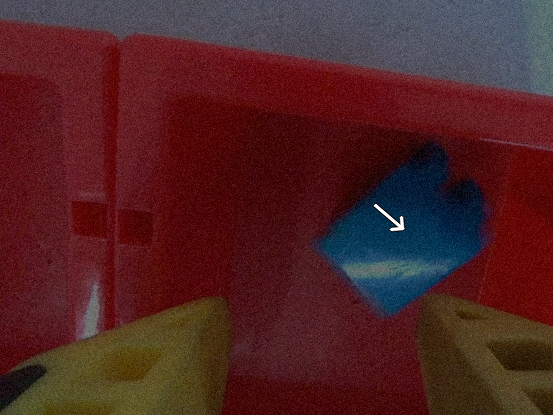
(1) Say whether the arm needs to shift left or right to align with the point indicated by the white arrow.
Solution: right
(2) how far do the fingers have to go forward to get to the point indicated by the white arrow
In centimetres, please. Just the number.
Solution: 3.5
